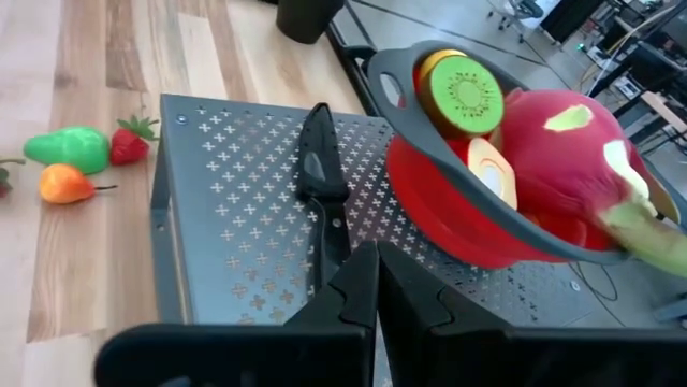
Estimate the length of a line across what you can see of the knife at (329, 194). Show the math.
Physical size ≈ 3.0 cm
Edge pixels: (301, 200), (348, 191)
Apparent size = √((348 - 301)² + (200 - 191)²) = 48 px
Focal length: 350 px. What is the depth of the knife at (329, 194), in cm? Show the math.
Depth = focal length × physical size / apparent size = 350 × 3.0 / 48 = 21.9 cm
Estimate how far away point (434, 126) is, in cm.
20.0
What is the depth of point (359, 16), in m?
3.033
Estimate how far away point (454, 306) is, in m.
0.064
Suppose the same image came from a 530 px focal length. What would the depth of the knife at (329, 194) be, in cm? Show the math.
Depth = focal length × physical size / apparent size = 530 × 3.0 / 48 = 33.1 cm
